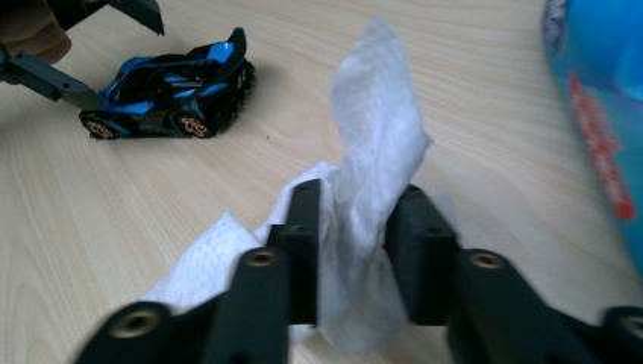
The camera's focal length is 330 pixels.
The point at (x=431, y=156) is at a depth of 15 centimetres.
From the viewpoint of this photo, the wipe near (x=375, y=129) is 9 centimetres away.
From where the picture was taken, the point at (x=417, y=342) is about 10 centimetres away.
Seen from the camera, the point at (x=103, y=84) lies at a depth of 31 centimetres.
